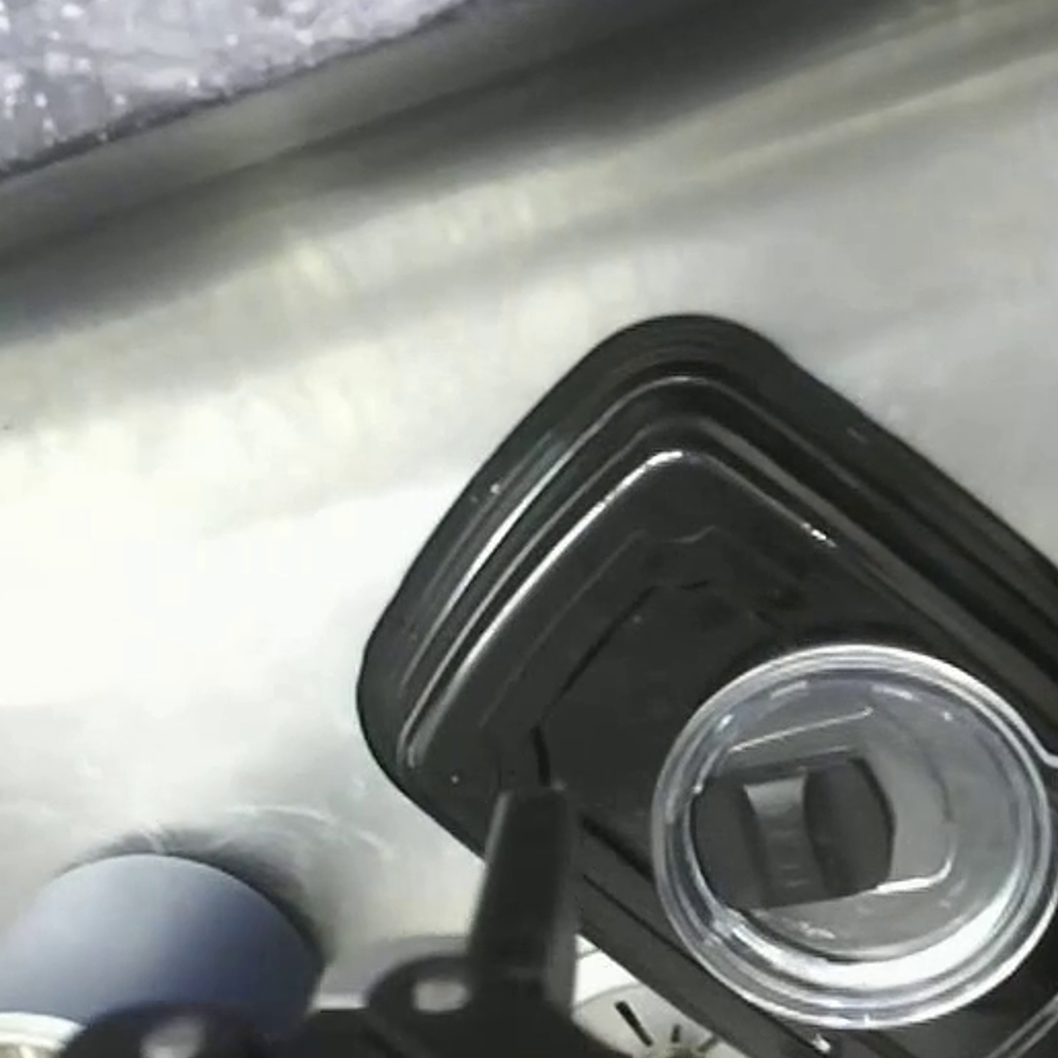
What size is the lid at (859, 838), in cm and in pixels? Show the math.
Actual size ≈ 9.1 cm
Edges: (674, 745), (1041, 929)
Size in the image = sqrt((1041 - 674)^2 + (929 - 745)^2) = 411 px
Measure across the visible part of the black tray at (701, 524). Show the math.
Actual size ≈ 14.1 cm
Edges: (639, 980), (1000, 522)
Size in the image = sqrt((1000 - 639)^2 + (980 - 522)^2) = 583 px
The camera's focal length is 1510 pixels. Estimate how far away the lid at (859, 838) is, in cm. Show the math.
Distance = focal length * actual size / size in the image = 1510 * 9.1 / 411 = 33.4 cm
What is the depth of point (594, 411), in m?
0.346
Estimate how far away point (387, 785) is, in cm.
40.4
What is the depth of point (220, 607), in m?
0.390
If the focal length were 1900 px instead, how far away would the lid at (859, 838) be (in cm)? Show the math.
Distance = focal length * actual size / size in the image = 1900 * 9.1 / 411 = 42.1 cm
